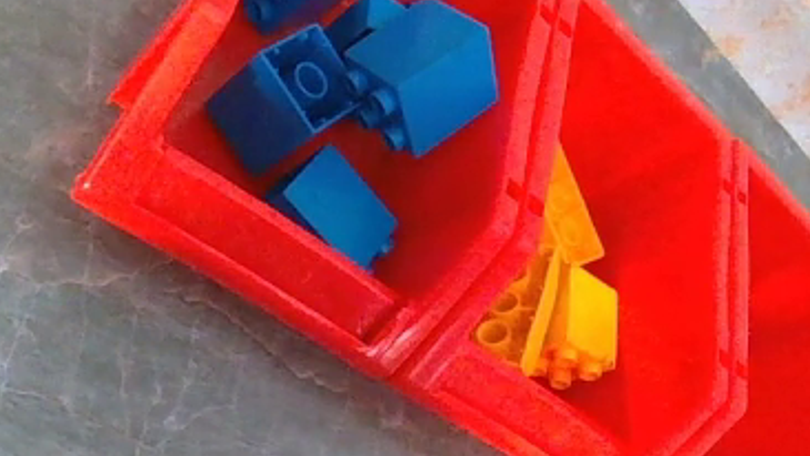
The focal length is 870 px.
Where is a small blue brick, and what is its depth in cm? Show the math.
Position in the image: (322, 195)
Opposite edges: (299, 171), (377, 258)
Size in pixels = √((377 − 299)² + (258 − 171)²) = 117 px
True size ≈ 4.0 cm
Distance from the camera = focal length × true size ÷ size in pixels = 870 × 4.0 ÷ 117 = 29.7 cm
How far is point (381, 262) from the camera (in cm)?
31.7
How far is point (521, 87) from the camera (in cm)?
30.8
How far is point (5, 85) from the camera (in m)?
0.273
